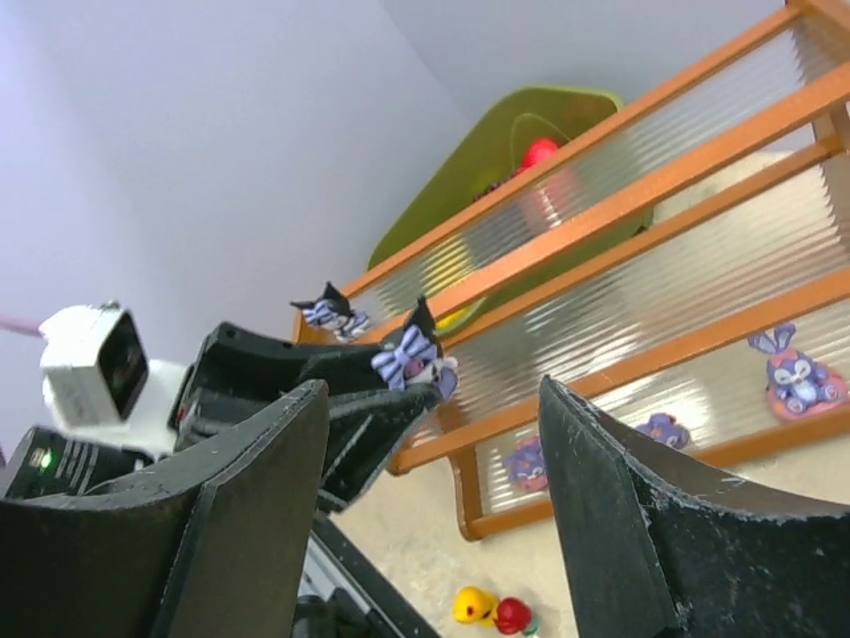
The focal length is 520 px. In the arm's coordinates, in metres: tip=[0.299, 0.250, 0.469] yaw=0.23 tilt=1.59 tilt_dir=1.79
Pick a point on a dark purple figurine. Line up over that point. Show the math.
Dark purple figurine: pixel (662, 428)
Where the gripper would land: (652, 546)
Gap right in the picture ≈ -0.026 m
Gap up in the picture ≈ 0.173 m
Picture right, in the arm's axes = (cos(yaw), sin(yaw)) = (cos(0.23), sin(0.23)) = (0.974, 0.228)
Picture up, in the arm's axes = (-sin(yaw), cos(yaw)) = (-0.228, 0.974)
Move = gap right × picture right + gap up × picture up = -0.026 × (0.974, 0.228) + 0.173 × (-0.228, 0.974) = (-0.065, 0.163) m
Goal = tip + move = (0.299, 0.250) + (-0.065, 0.163) = (0.234, 0.413) m
Length of the move = √((-0.065)² + 0.163²) = 0.175 m
Lined up to begin with (within 0.02 m)? 0.175 ≥ 0.02, so no
